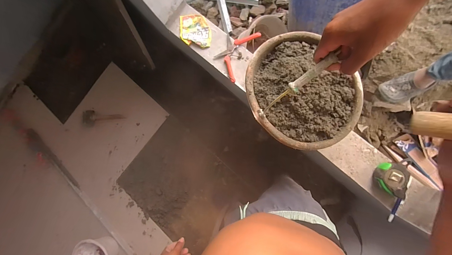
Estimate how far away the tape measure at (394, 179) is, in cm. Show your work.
Edges: (403, 159), (403, 200)
Real size across the line of sight ≈ 11.9 cm
Size in pixels = 200 - 159 = 41 px
Focal length ≈ 200 px
Depth = focal length · real size / size in pixels = 200 · 11.9 / 41 = 58.0 cm
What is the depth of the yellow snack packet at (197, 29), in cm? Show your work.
Edges: (201, 15), (201, 48)
Real size across the line of sight ≈ 12.4 cm
Size in pixels = 48 - 15 = 33 px
Depth = focal length · real size / size in pixels = 200 · 12.4 / 33 = 75.2 cm
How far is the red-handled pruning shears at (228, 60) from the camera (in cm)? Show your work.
Edges: (260, 32), (231, 82)
Real size across the line of sight ≈ 20.6 cm
Size in pixels = √((260 - 231)² + (82 - 32)²) = 58 px
Depth = focal length · real size / size in pixels = 200 · 20.6 / 58 = 71.0 cm
